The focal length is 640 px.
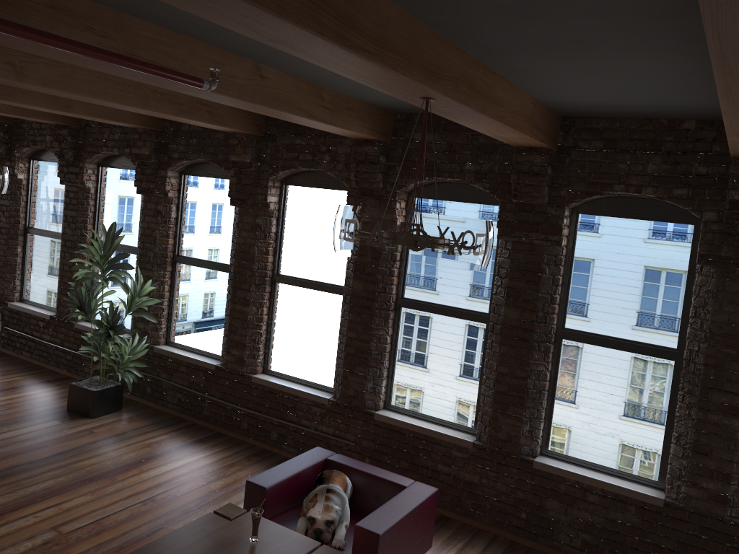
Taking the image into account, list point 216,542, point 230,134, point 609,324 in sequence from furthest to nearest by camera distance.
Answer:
point 230,134
point 609,324
point 216,542

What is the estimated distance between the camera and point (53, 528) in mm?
4615

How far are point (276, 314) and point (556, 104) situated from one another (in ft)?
11.7

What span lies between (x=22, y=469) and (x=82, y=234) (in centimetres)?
336

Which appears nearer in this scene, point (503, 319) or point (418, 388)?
point (503, 319)

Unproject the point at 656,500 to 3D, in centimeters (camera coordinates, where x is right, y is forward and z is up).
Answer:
(207, 461, -183)

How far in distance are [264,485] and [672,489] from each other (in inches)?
115

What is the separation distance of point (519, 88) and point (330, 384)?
3506 millimetres

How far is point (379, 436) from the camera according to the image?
228 inches

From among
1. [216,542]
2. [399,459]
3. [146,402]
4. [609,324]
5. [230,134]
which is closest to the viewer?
[216,542]

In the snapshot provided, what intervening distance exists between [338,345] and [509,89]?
3.16m

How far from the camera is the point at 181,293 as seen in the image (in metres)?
7.31

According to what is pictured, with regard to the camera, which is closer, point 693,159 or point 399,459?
point 693,159

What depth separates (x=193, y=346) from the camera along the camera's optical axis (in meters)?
7.22

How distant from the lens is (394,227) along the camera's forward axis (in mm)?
2857

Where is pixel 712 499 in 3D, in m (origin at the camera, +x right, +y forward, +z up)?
(2.38, 4.43, -1.75)

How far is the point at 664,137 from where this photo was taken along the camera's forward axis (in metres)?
4.54

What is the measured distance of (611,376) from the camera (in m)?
4.93

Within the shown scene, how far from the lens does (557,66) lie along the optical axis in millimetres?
3342

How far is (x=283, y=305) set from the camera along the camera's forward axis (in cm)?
656

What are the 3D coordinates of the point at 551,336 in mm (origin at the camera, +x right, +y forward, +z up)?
(1444, 5067, -706)

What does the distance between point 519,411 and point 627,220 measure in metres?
1.73

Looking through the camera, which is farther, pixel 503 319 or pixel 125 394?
pixel 125 394
